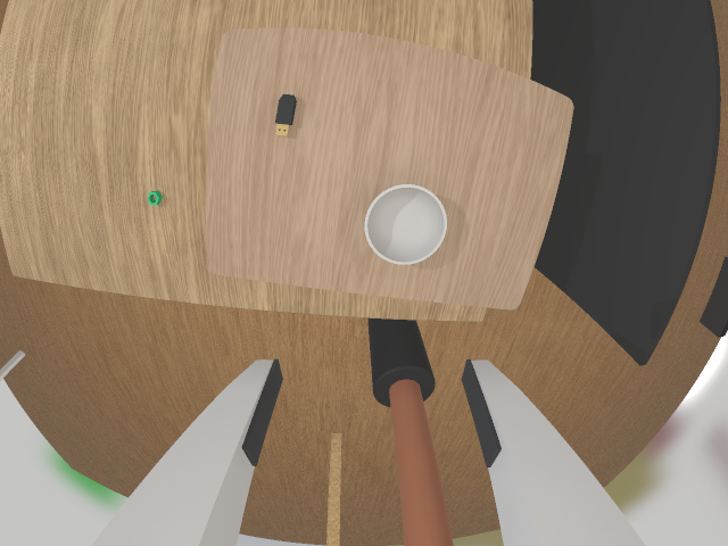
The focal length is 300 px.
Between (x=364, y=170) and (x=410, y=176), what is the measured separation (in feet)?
0.157

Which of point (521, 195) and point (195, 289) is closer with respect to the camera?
point (521, 195)

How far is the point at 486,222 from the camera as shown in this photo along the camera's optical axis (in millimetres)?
321

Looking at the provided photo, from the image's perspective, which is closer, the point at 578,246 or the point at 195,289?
the point at 195,289

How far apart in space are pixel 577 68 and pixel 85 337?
2507 millimetres

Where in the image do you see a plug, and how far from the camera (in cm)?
[286,114], 26.0 cm

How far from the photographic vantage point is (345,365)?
1350 mm

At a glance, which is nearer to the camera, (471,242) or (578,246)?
(471,242)

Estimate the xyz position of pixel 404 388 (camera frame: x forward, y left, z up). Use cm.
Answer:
(37.5, -5.3, -15.3)

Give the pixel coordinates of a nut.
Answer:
(157, 198)

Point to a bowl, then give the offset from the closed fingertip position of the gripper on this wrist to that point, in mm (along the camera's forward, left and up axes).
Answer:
(405,224), offset (215, -42, 86)

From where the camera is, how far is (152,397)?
4.854ft

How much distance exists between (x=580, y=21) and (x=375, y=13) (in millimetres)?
527

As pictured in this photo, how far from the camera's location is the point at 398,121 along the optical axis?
0.274 m

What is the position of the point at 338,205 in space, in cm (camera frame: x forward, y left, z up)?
(31.0, 2.7, 7.1)

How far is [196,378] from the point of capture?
1.389 metres

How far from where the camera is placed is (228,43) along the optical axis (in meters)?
0.228

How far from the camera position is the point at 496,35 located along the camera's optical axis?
231 mm

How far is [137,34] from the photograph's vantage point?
204 millimetres

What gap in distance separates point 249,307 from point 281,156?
0.623 ft
